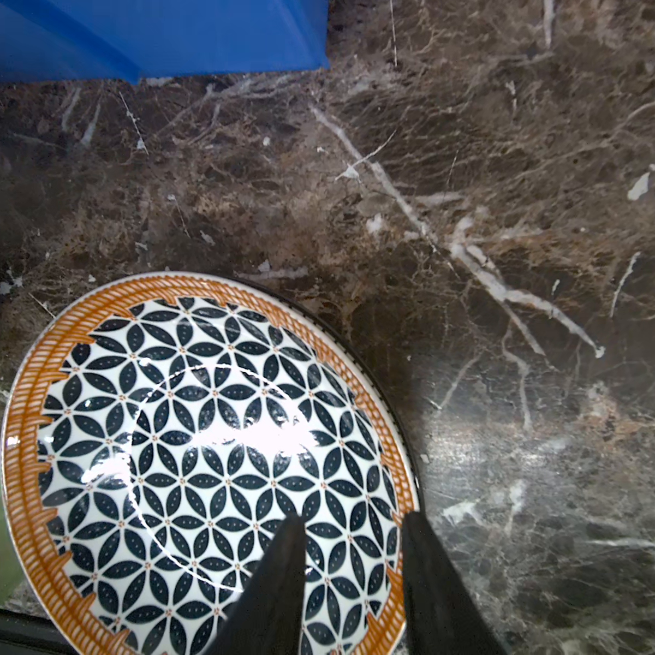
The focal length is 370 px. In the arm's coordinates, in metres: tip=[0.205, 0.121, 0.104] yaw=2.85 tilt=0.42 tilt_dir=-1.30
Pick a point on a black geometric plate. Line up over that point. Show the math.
Black geometric plate: at (205, 453)
Going straight down, the gripper lands at: (382, 443)
Error right in the picture ≈ -0.098 m
Error up in the picture ≈ -0.025 m
Picture right, in the arm's axes = (cos(yaw), sin(yaw)) = (cos(2.85), sin(2.85)) = (-0.958, 0.287)
Picture up, in the arm's axes = (-sin(yaw), cos(yaw)) = (-0.287, -0.958)
Move = error right · picture right + error up · picture up = -0.098 · (-0.958, 0.287) + (-0.025) · (-0.287, -0.958) = (0.101, -0.004) m
Target = tip + move = (0.205, 0.121) + (0.101, -0.004) = (0.306, 0.117) m
Length of the move = √(0.101² + (-0.004)²) = 0.101 m
Already lined up (within 0.02 m)? 0.101 ≥ 0.02, so no
